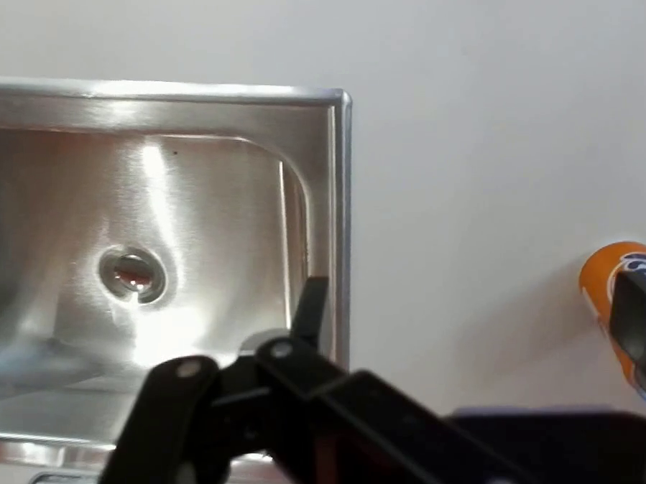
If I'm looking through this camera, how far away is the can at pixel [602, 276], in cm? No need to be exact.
34 cm
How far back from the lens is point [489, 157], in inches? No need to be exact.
13 in
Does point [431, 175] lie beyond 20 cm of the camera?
yes
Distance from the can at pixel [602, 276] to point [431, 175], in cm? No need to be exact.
13 cm
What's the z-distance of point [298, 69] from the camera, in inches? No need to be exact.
13 in
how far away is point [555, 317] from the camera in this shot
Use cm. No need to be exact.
38 cm
